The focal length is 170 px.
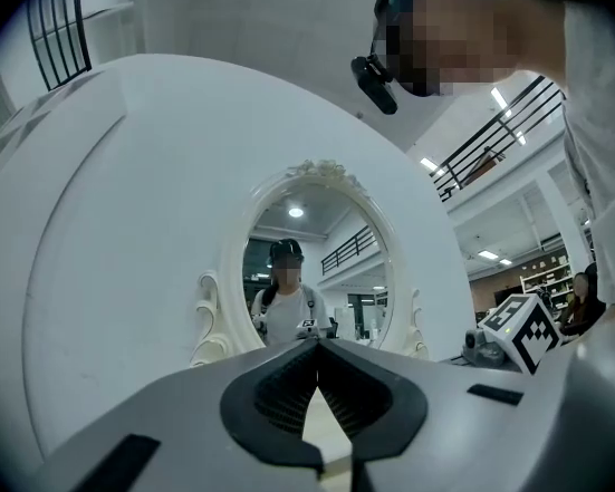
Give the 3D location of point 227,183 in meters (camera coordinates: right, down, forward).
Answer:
(-0.228, -0.179, 0.443)

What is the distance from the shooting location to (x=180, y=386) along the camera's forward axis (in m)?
0.04

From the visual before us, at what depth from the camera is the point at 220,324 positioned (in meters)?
0.29

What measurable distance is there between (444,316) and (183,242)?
3.013ft

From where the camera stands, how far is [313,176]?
0.53 meters

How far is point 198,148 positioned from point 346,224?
0.58 metres

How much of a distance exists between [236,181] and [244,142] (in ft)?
0.65

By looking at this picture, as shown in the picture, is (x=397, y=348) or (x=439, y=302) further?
(x=439, y=302)

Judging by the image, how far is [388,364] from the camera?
6.4 centimetres

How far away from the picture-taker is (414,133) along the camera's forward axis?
11.377ft

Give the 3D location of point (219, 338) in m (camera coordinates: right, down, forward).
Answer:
(-0.172, 0.177, 0.279)

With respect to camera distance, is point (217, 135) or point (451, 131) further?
point (451, 131)

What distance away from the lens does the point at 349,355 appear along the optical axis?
7.9 centimetres

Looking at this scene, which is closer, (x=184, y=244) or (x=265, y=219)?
(x=184, y=244)

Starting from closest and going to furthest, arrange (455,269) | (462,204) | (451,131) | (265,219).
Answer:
(265,219) → (455,269) → (462,204) → (451,131)

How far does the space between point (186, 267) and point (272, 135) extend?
56.0 cm

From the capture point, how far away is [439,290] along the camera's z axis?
57.4 cm

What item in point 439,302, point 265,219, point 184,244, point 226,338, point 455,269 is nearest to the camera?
point 226,338

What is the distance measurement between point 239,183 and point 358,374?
1.658 ft

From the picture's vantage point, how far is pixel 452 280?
0.65 meters

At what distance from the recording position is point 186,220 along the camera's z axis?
1.237ft

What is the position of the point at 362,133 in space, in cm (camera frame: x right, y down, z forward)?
(33.2, -70.4, 91.3)

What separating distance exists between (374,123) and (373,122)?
0.04 meters
